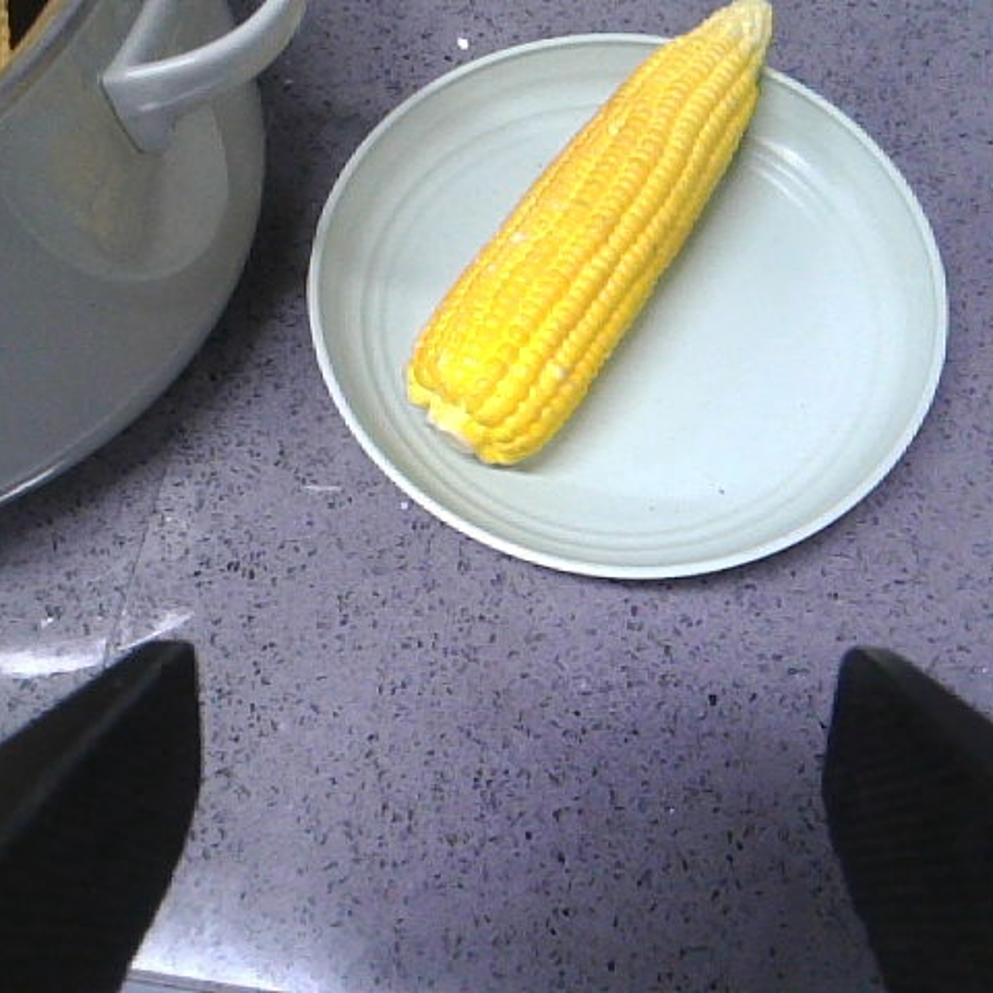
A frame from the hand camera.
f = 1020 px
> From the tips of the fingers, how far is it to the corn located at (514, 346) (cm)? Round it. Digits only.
18
